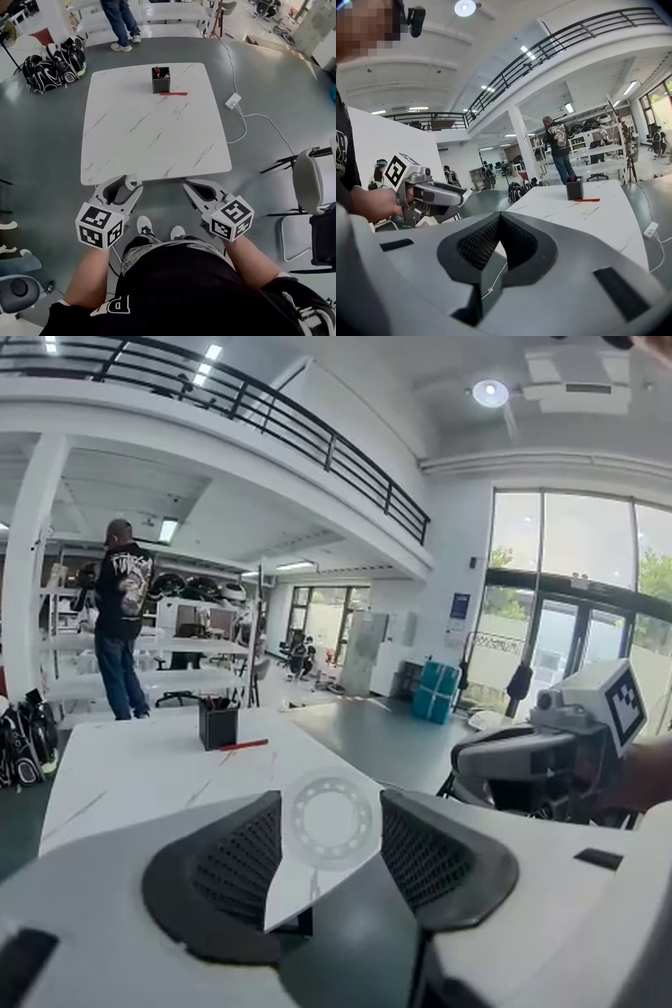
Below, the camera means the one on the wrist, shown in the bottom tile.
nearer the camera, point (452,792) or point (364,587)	point (452,792)
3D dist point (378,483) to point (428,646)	118.0 inches
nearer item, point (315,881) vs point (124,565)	point (315,881)
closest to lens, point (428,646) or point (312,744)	point (312,744)
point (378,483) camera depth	120.9 inches
